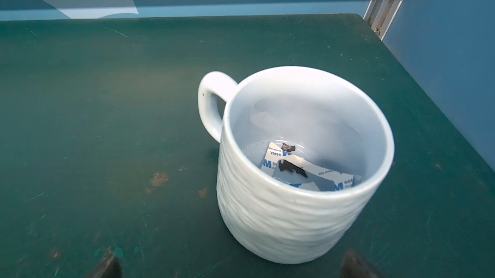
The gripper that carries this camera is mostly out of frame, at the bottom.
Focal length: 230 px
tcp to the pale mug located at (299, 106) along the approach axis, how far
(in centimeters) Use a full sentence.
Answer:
The forward offset of the pale mug located at (299, 106) from the gripper's fingertips along the gripper's pointing direction is 10.1 centimeters.
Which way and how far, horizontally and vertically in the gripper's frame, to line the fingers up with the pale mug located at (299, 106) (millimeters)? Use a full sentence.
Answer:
The alignment correction needed for the pale mug located at (299, 106) in the gripper's own frame is 57 millimeters to the right and 27 millimeters up.
